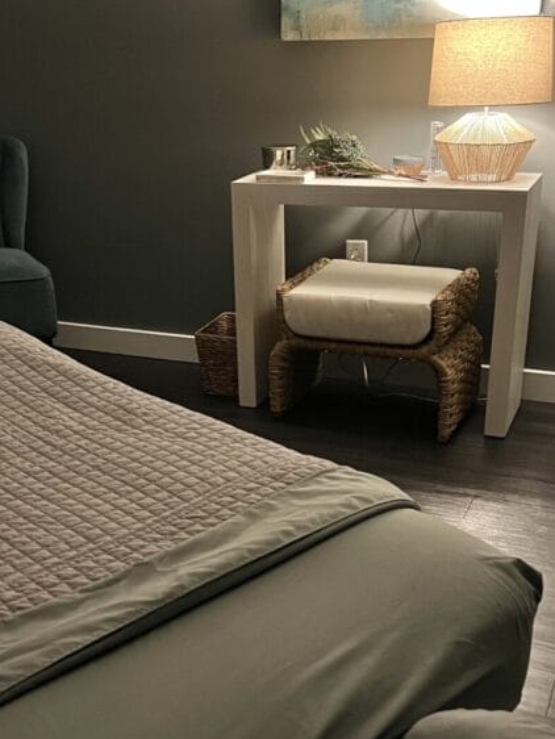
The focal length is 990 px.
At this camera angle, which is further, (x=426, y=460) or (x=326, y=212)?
(x=326, y=212)

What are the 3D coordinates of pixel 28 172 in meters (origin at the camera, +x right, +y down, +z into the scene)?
(-0.97, -0.76, 3.88)

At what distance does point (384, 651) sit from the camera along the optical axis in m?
1.24

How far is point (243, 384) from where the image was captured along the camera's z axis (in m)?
3.38

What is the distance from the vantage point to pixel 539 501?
2.72 m

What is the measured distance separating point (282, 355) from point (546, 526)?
1.05 m

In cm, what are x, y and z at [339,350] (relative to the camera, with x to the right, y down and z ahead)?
(19, -6, 313)

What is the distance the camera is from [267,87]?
349 cm

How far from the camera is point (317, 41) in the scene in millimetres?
3367

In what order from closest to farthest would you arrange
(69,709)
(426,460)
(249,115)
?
(69,709) < (426,460) < (249,115)

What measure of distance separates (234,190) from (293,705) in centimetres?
232

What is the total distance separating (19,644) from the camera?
1.15 meters

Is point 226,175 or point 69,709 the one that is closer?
point 69,709

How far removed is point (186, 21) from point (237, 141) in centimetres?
44

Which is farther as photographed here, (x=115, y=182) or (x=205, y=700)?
(x=115, y=182)

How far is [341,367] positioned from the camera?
3.65 m

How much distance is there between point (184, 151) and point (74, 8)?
0.65 m

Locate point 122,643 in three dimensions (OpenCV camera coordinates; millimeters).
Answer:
(-190, 337, 1192)

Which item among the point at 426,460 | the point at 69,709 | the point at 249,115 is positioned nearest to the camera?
the point at 69,709

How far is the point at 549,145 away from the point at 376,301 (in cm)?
76

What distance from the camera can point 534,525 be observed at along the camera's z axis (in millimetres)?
2592

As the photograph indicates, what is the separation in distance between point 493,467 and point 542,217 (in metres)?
0.87

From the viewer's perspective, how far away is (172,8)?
11.6 feet
